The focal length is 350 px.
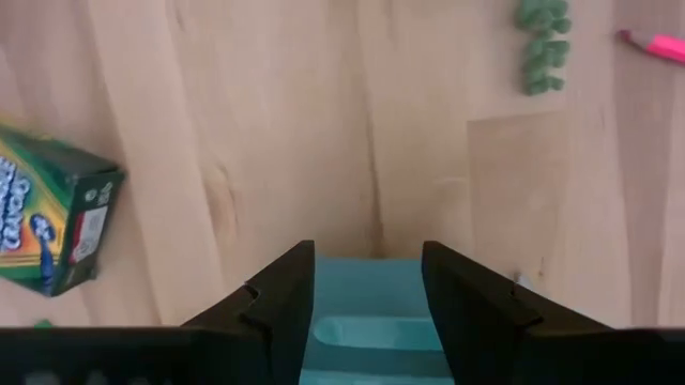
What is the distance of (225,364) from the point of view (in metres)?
0.04

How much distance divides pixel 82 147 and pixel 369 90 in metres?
0.16

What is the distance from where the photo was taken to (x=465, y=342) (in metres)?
0.08

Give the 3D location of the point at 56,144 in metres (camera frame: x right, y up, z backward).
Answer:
(-0.150, 0.028, -0.183)

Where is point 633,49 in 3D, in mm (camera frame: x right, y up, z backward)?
(132, 66, -155)

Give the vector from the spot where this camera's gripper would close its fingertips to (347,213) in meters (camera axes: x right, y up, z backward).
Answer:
(-0.006, 0.010, -0.074)

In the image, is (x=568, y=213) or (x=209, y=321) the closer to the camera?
(x=209, y=321)

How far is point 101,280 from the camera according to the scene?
20.6cm

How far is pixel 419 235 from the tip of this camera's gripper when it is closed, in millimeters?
80

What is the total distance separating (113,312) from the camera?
21.1 cm

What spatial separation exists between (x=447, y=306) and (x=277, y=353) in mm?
45

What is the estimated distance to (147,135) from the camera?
7.22 inches

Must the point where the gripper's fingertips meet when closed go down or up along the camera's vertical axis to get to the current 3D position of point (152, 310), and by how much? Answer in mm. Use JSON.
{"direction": "down", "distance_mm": 50}

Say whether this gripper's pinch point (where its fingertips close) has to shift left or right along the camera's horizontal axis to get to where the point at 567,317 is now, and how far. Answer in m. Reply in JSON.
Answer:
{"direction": "right", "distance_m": 0.031}

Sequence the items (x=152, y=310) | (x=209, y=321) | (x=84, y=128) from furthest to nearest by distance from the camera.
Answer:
(x=152, y=310) → (x=84, y=128) → (x=209, y=321)

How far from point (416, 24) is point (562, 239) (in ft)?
0.42

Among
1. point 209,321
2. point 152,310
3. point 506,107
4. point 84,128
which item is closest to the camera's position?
point 209,321

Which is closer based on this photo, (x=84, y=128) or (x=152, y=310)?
(x=84, y=128)

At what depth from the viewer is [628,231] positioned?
174 millimetres

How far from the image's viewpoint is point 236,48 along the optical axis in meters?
0.17

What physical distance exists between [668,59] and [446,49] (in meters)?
0.10

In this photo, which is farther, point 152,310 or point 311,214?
point 152,310

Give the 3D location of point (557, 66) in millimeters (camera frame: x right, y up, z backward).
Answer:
(100, 60, -158)

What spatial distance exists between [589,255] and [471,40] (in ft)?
0.41

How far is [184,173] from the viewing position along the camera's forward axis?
7.34 inches

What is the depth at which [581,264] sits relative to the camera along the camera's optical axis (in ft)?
0.59

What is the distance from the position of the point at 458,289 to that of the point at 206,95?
0.501 ft
